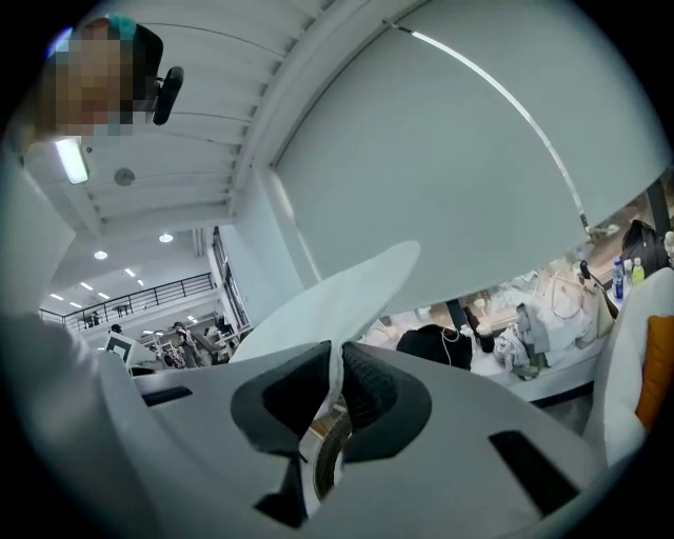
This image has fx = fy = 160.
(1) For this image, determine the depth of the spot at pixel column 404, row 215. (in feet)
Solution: around 3 ft
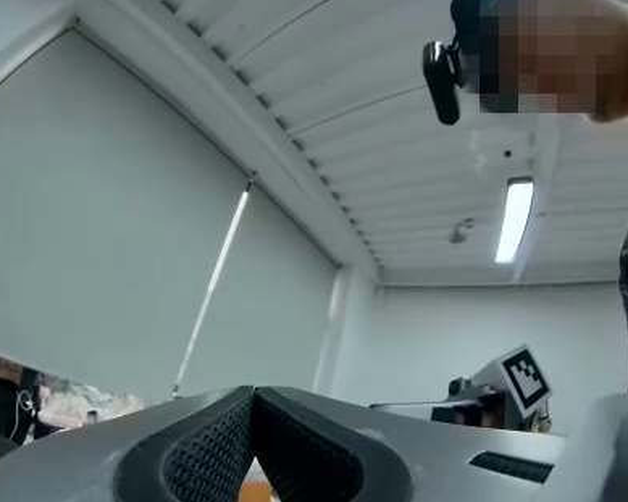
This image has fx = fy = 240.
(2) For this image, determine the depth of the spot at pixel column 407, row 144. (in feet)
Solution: around 6 ft
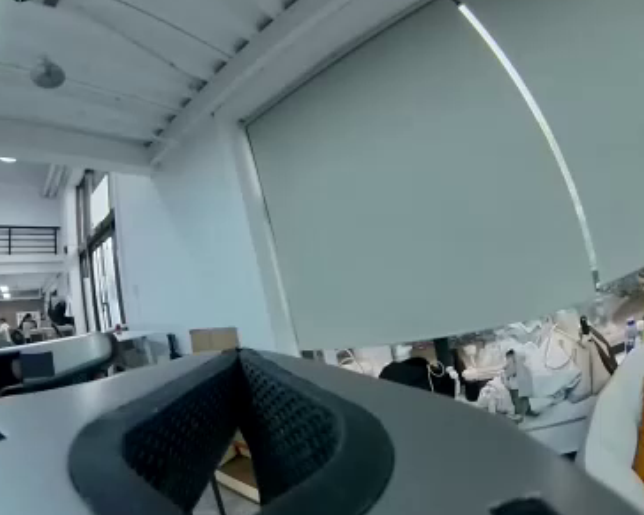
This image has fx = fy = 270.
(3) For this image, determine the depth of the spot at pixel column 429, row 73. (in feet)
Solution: around 4 ft
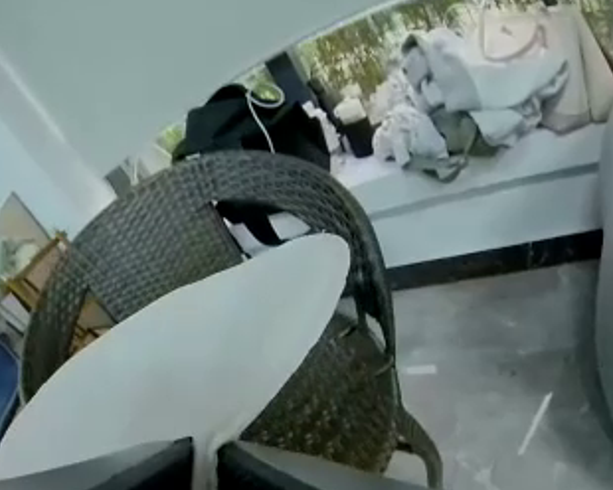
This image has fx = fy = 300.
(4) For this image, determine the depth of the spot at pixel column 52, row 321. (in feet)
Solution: around 1 ft
